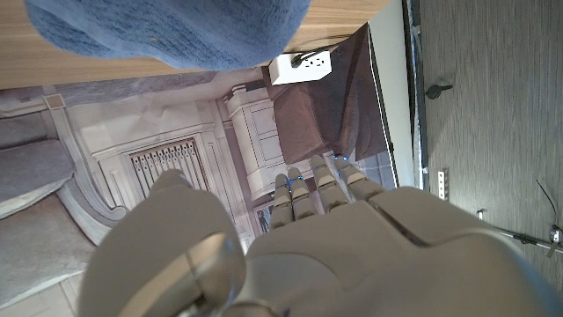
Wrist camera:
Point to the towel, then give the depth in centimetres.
(167,33), 15cm
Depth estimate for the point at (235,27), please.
12cm
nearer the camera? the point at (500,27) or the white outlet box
The white outlet box
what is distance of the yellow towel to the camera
I can't spot any yellow towel.
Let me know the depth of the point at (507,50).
108cm
